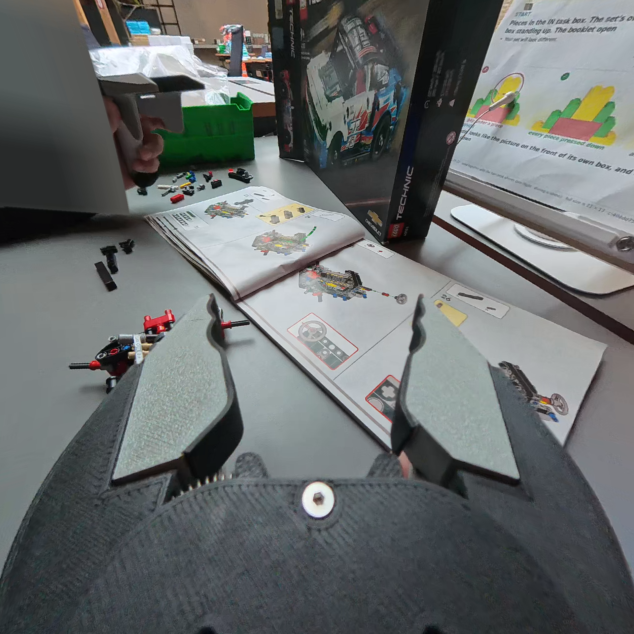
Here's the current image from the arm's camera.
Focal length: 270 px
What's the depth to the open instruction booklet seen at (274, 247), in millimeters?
318 millimeters
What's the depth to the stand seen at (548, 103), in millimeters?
261 millimeters
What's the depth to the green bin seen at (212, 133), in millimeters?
551 millimeters
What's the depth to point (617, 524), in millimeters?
143 millimeters
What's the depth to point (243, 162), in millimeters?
600 millimeters
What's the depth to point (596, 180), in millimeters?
231 millimeters
